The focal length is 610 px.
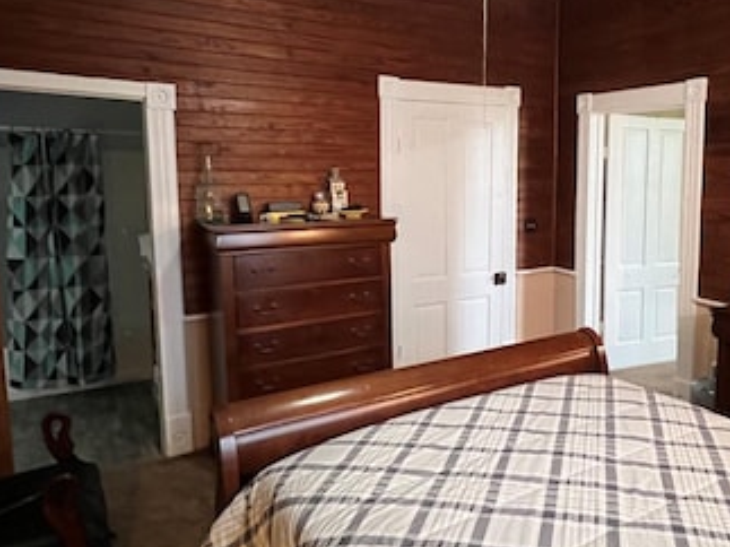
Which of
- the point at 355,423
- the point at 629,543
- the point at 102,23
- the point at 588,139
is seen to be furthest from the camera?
the point at 588,139

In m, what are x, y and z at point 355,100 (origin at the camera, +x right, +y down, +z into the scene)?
(-0.02, -1.06, 3.74)

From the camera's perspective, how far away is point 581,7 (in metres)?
3.94

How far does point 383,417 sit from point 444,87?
8.38 ft

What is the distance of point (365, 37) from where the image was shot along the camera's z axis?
3.70m

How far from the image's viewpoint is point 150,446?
3.80 meters

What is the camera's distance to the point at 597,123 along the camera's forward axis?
13.0ft

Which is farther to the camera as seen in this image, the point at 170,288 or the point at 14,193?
the point at 14,193

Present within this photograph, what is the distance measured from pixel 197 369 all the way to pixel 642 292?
3.16 m

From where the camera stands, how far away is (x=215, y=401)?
146 inches

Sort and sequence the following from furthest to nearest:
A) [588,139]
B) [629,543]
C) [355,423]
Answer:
[588,139]
[355,423]
[629,543]

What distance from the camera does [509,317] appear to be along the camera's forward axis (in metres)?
4.36

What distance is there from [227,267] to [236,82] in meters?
1.08

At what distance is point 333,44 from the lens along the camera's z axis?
364cm

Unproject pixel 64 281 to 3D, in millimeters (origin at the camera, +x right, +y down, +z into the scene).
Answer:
(-1952, 31, 4618)

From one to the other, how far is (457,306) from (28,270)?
9.35ft

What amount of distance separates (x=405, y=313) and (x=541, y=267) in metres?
1.16

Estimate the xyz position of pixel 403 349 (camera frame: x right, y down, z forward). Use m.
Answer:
(0.29, 0.49, 4.08)

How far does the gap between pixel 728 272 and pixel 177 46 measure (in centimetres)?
325

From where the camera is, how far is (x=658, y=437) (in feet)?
5.57

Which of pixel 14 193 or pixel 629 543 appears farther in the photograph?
pixel 14 193

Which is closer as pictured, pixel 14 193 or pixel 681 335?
pixel 681 335

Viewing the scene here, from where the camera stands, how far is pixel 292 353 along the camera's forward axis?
3301 mm
